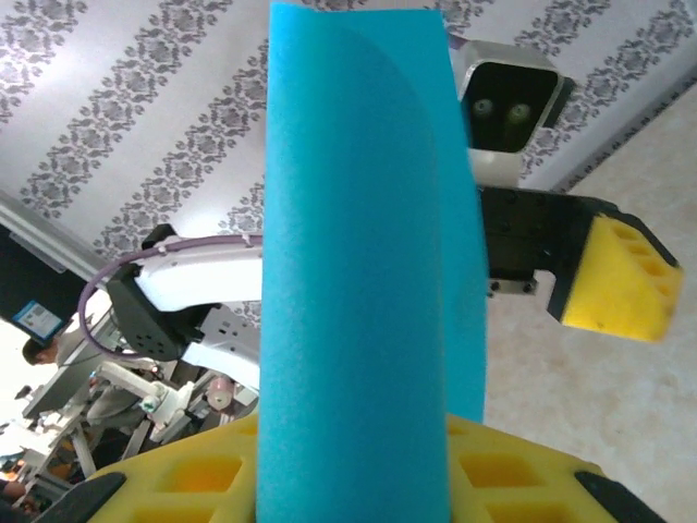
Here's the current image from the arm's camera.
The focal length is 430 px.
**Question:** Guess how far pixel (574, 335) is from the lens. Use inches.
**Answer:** 20.8 inches

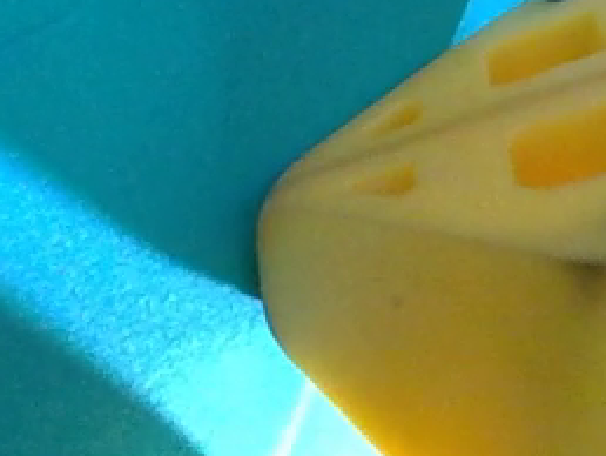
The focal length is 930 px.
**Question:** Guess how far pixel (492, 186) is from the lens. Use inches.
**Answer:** 2.6 inches

